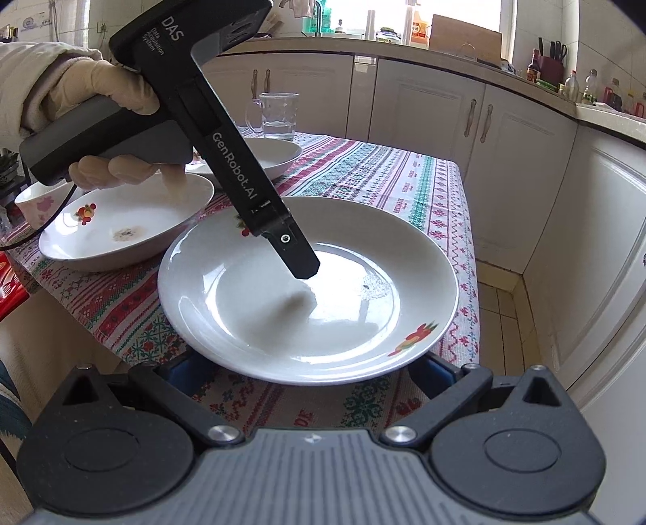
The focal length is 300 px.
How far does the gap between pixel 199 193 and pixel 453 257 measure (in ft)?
0.80

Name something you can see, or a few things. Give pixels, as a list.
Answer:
- small bowl (36, 202)
- glass jug (279, 117)

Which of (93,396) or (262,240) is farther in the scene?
(262,240)

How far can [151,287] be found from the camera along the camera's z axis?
0.19 meters

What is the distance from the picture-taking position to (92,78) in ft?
0.35

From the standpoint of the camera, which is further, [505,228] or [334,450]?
[505,228]

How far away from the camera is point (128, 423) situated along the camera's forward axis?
52 millimetres

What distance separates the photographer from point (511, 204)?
90.6cm

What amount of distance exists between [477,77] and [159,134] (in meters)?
1.01

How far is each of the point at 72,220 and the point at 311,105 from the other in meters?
1.00

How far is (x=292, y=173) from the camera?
390 millimetres

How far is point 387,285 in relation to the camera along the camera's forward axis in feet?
0.64

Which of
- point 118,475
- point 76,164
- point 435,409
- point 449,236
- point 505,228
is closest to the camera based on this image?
point 118,475

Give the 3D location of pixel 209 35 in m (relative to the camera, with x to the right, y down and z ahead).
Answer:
(-0.051, -0.119, 0.105)

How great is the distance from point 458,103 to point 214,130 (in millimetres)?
1004

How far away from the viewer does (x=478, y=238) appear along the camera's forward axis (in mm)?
1045

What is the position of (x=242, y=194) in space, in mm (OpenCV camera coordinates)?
(-33, -38, 134)

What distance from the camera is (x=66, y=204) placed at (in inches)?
9.97
